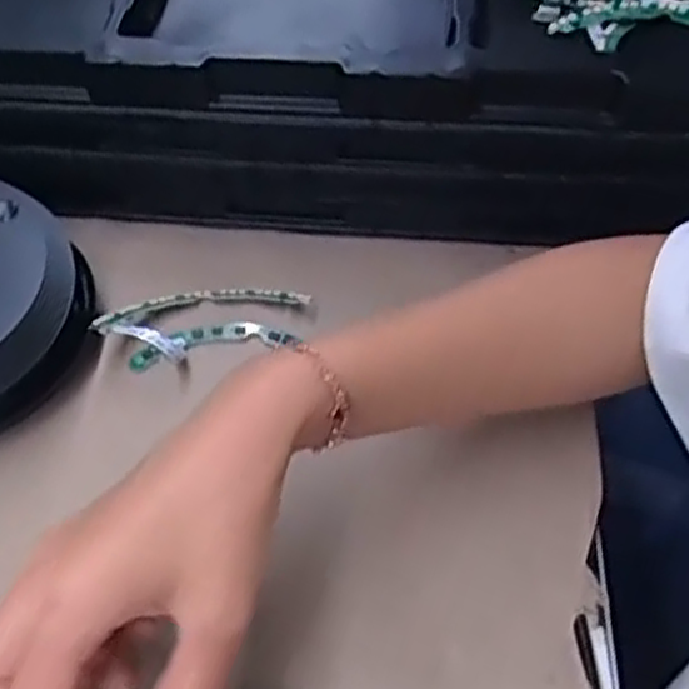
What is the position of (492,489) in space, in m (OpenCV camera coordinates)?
(0.056, 0.055, 0.367)

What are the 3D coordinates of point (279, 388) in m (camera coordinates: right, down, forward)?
(-0.021, 0.013, 0.296)

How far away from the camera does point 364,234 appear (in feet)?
1.532

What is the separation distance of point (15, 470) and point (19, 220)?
0.355 ft

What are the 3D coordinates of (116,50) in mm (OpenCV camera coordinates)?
(-103, -133, 400)

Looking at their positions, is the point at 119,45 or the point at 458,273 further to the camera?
the point at 458,273

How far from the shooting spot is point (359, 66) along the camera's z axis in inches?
15.51

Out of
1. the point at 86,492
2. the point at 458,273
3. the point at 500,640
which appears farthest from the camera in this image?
the point at 458,273

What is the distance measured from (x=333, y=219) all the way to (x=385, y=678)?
220 mm

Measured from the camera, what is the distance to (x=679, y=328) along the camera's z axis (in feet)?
1.102

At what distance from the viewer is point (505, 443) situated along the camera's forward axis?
1.230 feet

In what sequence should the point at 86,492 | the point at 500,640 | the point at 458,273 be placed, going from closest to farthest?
the point at 500,640 < the point at 86,492 < the point at 458,273

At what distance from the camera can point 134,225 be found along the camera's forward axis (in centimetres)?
46.7

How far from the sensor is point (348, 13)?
46.0cm

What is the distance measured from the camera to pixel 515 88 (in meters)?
0.400

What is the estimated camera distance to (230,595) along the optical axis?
27.9 centimetres

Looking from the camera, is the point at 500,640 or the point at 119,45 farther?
the point at 119,45

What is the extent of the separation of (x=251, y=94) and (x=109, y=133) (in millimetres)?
74

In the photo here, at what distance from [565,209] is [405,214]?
7.5cm

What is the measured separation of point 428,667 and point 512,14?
297 mm

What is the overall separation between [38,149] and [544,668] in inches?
12.64

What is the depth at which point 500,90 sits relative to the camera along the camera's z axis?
40.0cm
